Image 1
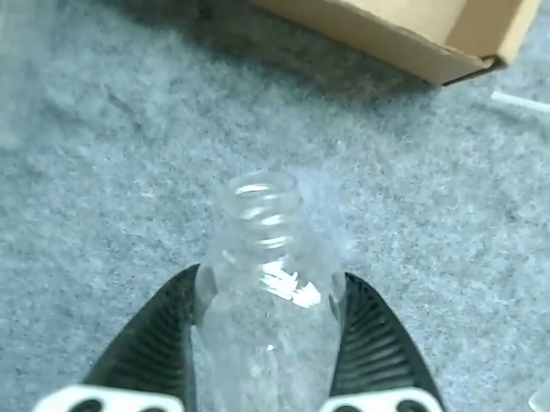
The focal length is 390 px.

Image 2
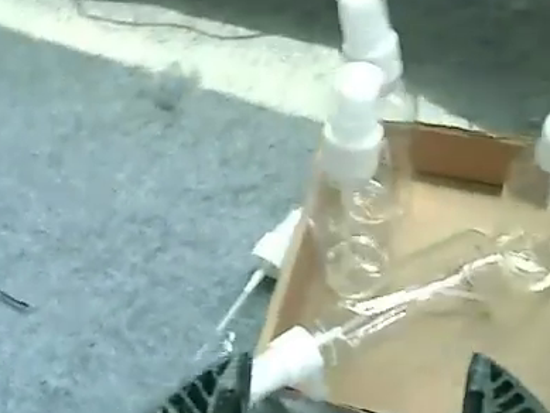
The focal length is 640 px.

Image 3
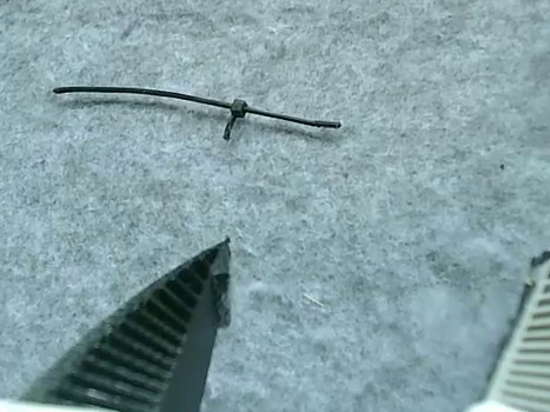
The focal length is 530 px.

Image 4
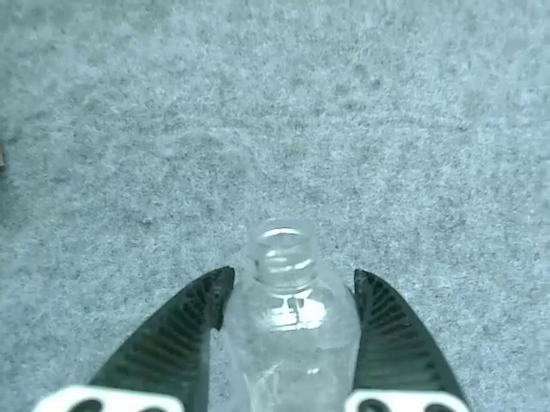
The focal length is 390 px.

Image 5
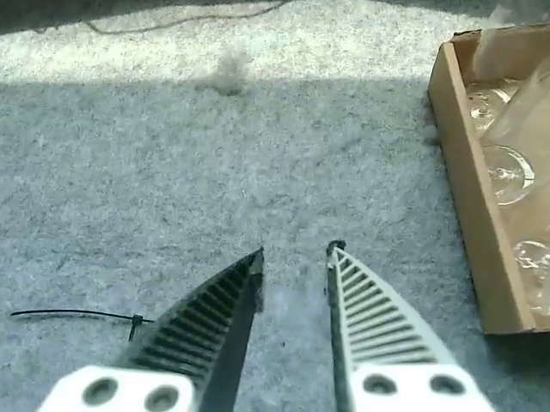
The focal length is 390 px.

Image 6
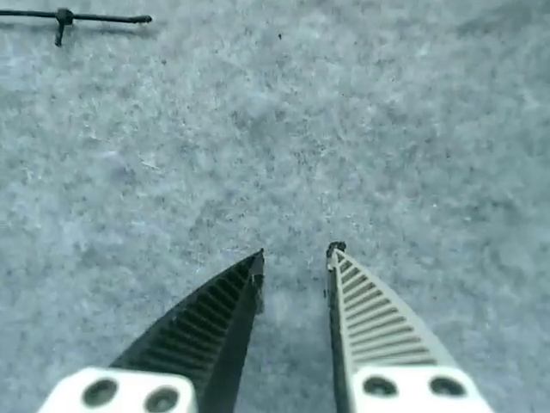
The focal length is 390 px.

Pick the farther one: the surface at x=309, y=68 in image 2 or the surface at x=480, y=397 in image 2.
the surface at x=309, y=68 in image 2

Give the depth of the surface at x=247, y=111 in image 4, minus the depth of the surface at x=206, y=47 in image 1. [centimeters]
2.6 cm

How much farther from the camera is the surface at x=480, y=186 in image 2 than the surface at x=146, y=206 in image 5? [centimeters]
11.9 cm

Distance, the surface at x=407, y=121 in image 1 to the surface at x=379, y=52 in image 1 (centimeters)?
3.0 cm

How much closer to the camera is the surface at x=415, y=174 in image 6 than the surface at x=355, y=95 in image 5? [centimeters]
12.1 cm

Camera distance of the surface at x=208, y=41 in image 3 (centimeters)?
19.1 cm

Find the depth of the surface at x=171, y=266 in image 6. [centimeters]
13.8 cm

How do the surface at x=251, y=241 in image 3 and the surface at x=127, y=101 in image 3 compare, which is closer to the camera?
the surface at x=251, y=241 in image 3

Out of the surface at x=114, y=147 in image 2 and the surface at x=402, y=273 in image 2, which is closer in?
the surface at x=402, y=273 in image 2

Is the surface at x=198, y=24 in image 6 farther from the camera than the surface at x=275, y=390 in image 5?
no

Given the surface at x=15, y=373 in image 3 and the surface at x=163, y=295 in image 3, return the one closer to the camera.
the surface at x=163, y=295 in image 3

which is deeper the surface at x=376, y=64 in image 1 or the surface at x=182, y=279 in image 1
the surface at x=376, y=64 in image 1

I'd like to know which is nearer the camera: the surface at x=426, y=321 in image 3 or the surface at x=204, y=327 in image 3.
the surface at x=204, y=327 in image 3

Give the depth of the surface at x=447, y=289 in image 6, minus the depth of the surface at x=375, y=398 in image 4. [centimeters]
5.1 cm

